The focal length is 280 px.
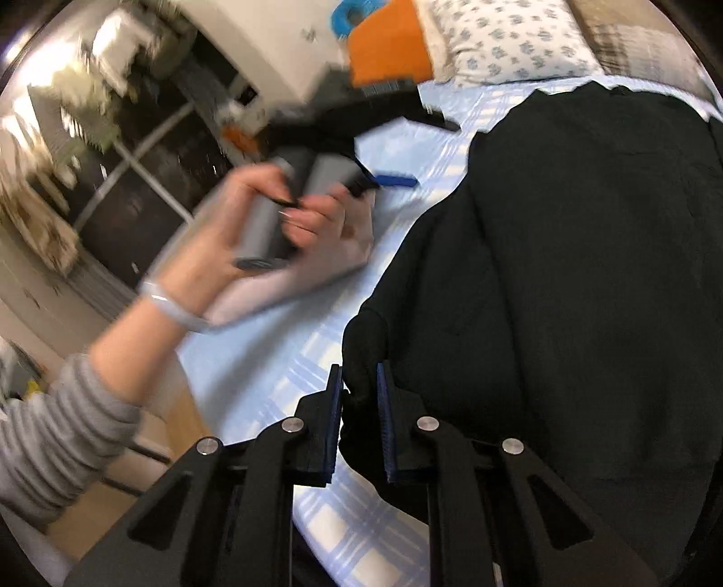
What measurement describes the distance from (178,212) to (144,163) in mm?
627

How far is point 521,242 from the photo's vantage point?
185 millimetres

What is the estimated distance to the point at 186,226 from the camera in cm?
212.6

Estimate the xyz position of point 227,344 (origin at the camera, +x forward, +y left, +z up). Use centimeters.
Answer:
(38.7, 20.6, -7.0)

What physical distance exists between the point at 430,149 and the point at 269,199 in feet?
1.134

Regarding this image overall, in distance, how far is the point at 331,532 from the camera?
15.8 cm

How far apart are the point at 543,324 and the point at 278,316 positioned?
0.996 feet

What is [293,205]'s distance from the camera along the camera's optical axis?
0.688ft

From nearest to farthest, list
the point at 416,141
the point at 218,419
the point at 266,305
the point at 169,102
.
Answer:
the point at 218,419 < the point at 266,305 < the point at 416,141 < the point at 169,102

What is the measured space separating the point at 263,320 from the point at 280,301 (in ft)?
0.126

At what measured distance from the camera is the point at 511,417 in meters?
0.135

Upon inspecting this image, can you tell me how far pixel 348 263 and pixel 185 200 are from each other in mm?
2573

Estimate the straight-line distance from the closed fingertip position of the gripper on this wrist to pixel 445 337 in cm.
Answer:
8.8

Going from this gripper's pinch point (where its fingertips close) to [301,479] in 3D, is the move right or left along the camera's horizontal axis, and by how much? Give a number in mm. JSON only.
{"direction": "left", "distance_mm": 19}

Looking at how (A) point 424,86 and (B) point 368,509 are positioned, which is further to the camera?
(A) point 424,86

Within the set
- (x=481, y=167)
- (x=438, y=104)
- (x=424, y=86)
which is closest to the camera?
(x=481, y=167)

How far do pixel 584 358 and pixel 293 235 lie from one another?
222 mm

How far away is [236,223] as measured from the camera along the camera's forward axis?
0.200 metres

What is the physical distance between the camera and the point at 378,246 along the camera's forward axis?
330 mm

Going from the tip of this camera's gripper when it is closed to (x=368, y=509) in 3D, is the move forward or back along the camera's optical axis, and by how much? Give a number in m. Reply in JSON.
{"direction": "forward", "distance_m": 0.030}

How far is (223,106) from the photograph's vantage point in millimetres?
1851

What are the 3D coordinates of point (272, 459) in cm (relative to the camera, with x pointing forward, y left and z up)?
(6.5, 2.5, -4.5)

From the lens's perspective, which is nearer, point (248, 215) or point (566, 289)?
point (566, 289)

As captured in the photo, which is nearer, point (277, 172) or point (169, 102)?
point (277, 172)

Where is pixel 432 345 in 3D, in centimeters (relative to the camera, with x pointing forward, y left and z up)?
(19.4, -5.1, -3.4)

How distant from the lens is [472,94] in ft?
1.713

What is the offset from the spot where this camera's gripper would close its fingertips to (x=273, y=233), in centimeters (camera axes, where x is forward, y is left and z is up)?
(7.8, 7.1, 8.8)
